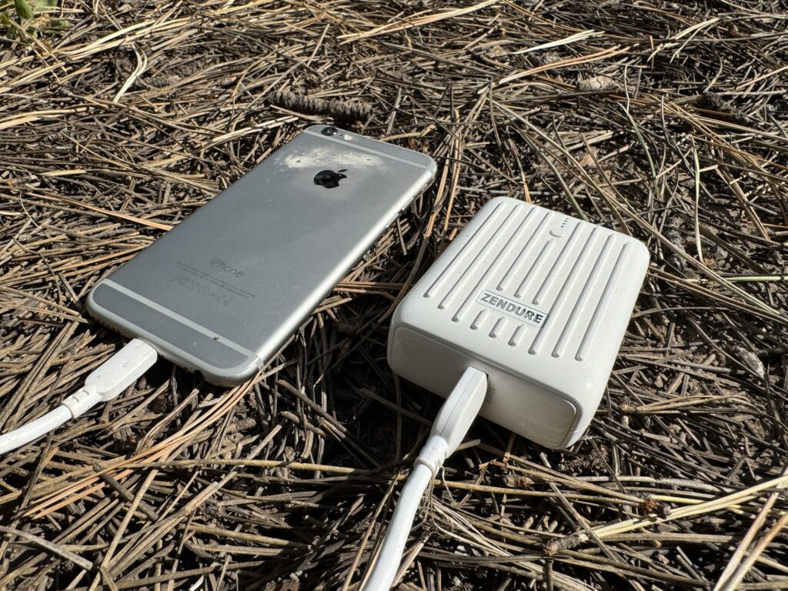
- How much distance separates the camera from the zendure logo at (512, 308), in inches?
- ~7.9 inches
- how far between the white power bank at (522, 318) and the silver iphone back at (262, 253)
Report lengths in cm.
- ~9.1 centimeters
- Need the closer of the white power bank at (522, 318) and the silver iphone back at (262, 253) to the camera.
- the white power bank
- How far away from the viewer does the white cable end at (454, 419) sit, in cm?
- ~18.5 centimeters
